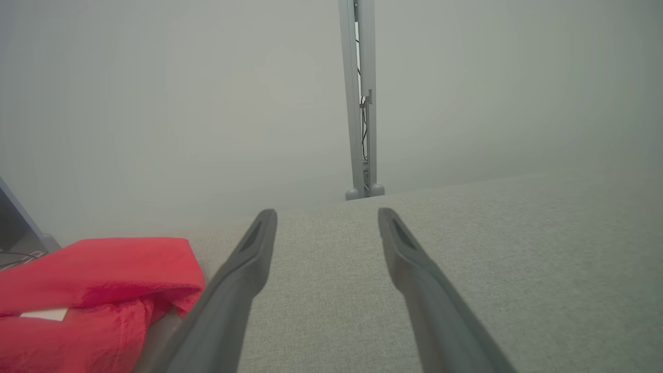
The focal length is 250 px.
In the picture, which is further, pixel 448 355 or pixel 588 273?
pixel 588 273

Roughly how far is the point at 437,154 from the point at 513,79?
25.4 centimetres

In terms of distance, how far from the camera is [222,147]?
2.140ft

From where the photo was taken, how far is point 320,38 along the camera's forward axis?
54.8 cm

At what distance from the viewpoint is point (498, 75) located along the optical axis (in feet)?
2.016

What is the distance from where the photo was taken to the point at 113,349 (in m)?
0.182

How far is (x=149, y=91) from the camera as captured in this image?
0.573 m

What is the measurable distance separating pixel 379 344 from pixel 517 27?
0.734 m

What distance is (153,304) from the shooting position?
0.778 ft

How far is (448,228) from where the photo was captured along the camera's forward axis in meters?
0.334

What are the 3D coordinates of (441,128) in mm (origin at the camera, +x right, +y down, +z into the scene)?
(291, -185, 675)

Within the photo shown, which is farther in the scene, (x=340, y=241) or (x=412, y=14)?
(x=412, y=14)

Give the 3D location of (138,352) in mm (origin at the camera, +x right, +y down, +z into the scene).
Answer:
(-154, 123, 195)

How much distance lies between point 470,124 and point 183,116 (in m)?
0.730

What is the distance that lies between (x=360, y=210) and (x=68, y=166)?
0.788m

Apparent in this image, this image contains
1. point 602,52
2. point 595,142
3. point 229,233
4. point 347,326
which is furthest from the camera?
point 595,142

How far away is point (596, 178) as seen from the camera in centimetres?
41.4
